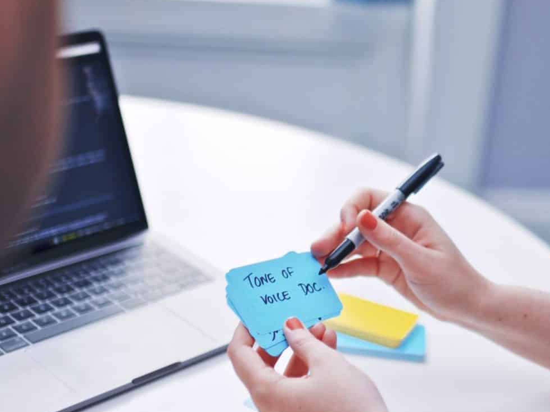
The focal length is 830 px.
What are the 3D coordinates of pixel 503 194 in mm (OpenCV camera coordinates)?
(642, -35, 2297)

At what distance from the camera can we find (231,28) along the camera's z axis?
7.07 feet

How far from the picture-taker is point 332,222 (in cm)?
120

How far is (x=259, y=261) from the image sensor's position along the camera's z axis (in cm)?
107

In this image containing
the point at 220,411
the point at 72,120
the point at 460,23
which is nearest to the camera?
the point at 220,411

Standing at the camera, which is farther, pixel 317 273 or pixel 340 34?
pixel 340 34

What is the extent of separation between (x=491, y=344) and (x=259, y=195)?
18.7 inches

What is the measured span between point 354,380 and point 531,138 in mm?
1670

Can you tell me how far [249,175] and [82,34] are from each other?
0.38m

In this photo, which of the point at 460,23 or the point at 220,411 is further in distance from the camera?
the point at 460,23

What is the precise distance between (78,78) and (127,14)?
1113 millimetres

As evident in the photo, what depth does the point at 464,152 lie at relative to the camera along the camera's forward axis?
220 centimetres

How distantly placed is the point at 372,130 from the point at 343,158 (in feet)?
2.86

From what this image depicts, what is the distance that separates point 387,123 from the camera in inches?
89.5

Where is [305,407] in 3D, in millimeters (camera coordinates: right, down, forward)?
(26, 170, 696)

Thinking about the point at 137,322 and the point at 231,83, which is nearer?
the point at 137,322

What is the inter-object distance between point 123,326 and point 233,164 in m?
0.53

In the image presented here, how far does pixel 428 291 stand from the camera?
3.03ft

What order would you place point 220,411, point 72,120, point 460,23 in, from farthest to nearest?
point 460,23 → point 72,120 → point 220,411

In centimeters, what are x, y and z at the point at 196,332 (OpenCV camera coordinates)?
(-8, 14, 92)

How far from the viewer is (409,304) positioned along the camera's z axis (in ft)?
3.32

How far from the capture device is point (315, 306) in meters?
0.84

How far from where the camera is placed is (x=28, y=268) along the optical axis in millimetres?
1005
